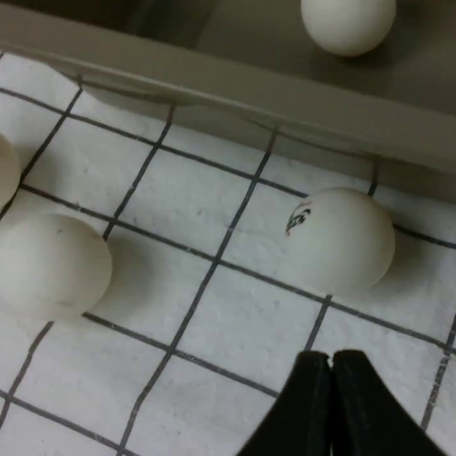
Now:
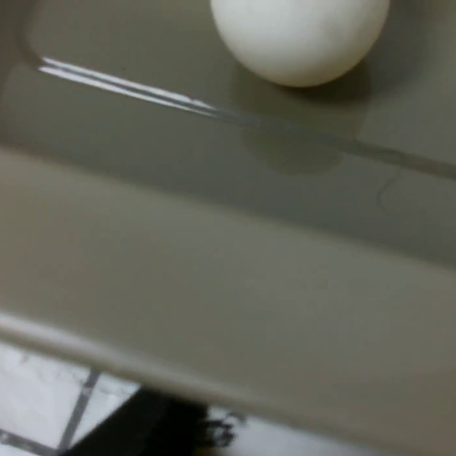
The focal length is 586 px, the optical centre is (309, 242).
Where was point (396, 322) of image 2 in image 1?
[359, 107]
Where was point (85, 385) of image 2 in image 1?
[228, 225]
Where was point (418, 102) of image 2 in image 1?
[416, 87]
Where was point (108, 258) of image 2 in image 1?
[281, 90]
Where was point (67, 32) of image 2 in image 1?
[222, 47]
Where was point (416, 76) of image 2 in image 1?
[416, 73]
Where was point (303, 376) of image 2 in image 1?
[333, 119]
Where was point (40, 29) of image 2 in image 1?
[207, 45]
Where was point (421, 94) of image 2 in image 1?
[418, 83]
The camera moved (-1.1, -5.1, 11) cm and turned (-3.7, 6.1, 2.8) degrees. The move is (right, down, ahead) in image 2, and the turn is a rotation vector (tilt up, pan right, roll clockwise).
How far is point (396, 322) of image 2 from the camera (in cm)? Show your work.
Match in image 1: (359, 107)
Lens distortion: small
With the camera's turn undone = (359, 107) rotated by (3.7, -6.1, -2.8) degrees = (289, 66)
Parallax in y = 66 − 322 = -256 px
Pixels from centre = 66 − 242 = -176 px
Depth = (focal length × move down − pixels from centre × move ahead) ÷ parallax = (586 × (-5.1) − (-176) × 11) ÷ (-256) = (-2988.6 − (-1936)) ÷ (-256) = -1052.6 ÷ (-256) = 4.1 cm
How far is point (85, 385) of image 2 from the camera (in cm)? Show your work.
Match in image 1: (228, 225)
Lens distortion: small
With the camera's turn undone = (228, 225) rotated by (3.7, -6.1, -2.8) degrees = (161, 192)
Parallax in y = 192 − 385 = -193 px
Pixels from centre = 192 − 242 = -50 px
Depth = (focal length × move down − pixels from centre × move ahead) ÷ parallax = (586 × (-5.1) − (-50) × 11) ÷ (-193) = (-2988.6 − (-550)) ÷ (-193) = -2438.6 ÷ (-193) = 12.6 cm
